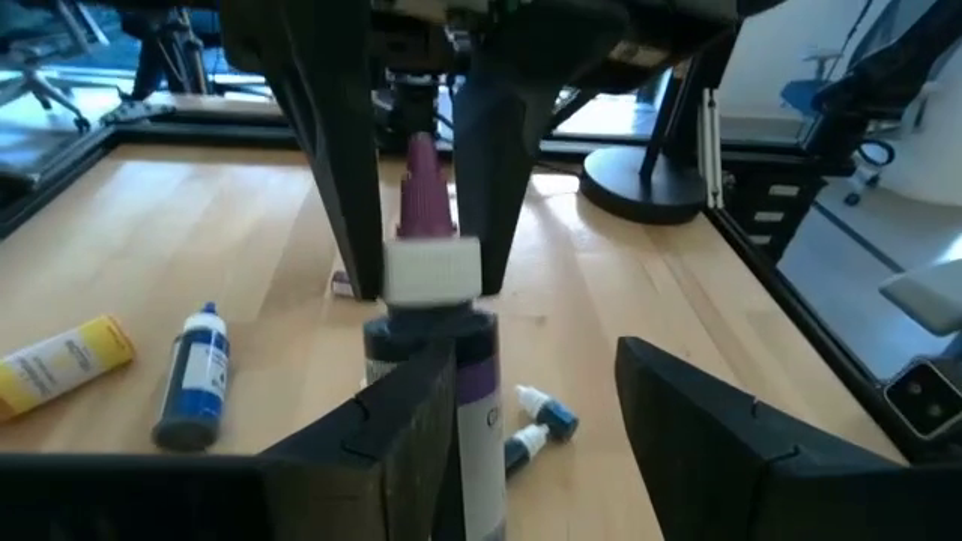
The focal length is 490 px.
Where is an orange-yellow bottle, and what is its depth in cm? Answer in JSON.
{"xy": [54, 365], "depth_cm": 30.4}
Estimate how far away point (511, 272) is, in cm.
47.2
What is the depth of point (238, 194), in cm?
53.5
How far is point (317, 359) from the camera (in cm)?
36.3
